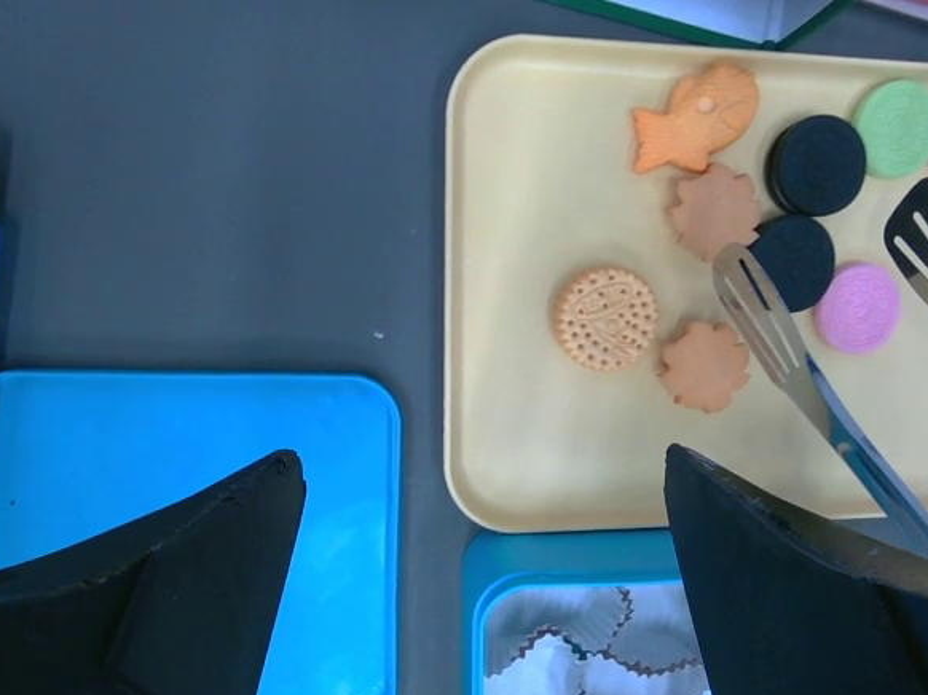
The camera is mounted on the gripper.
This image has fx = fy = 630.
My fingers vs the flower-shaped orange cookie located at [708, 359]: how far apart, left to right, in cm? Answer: Close to 10.7 cm to the right.
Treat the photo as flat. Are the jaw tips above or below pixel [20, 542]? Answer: The jaw tips appear above pixel [20, 542] in the photo.
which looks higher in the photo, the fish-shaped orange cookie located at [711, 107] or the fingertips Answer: In the photo, the fish-shaped orange cookie located at [711, 107] appears higher than the fingertips.
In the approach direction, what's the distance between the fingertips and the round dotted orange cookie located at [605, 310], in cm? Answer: Around 12.8 cm to go.
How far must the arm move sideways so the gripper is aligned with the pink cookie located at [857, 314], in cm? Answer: Probably 18.6 cm to the right.
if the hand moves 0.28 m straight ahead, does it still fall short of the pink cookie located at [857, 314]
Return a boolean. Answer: false
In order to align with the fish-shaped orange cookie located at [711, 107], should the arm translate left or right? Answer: My answer: right.
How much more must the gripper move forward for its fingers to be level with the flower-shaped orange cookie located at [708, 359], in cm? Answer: It's 11.6 cm.
